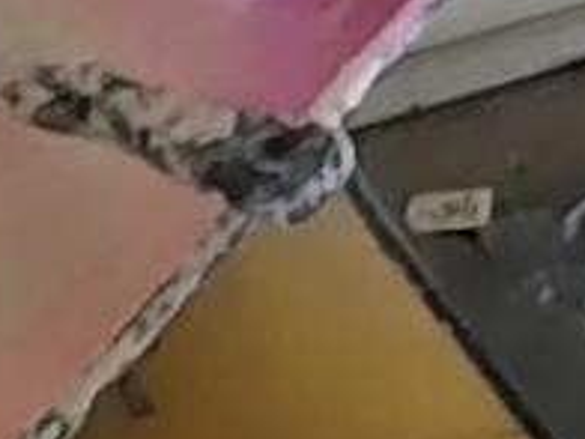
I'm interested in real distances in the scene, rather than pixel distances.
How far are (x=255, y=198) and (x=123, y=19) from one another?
0.13 m

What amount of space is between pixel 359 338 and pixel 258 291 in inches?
1.26

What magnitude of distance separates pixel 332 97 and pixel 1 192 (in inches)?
3.61

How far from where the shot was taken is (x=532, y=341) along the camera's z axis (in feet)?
2.95

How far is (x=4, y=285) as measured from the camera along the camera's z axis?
0.46 m

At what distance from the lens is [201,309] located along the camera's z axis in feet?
1.70

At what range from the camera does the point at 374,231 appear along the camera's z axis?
0.59 m

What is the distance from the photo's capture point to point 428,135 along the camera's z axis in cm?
101.3

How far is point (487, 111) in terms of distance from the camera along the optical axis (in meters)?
1.02

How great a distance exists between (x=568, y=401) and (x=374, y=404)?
1.293 feet

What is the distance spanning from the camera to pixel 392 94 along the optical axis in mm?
1005

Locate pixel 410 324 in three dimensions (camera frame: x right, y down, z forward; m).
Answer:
(0.035, 0.031, 0.545)

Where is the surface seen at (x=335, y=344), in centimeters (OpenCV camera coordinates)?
(1.2, 3.6, 52.0)

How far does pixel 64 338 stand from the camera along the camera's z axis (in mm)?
448

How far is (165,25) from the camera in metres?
0.54

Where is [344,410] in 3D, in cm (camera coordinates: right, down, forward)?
(1.4, 5.3, 50.5)

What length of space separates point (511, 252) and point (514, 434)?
1.294ft
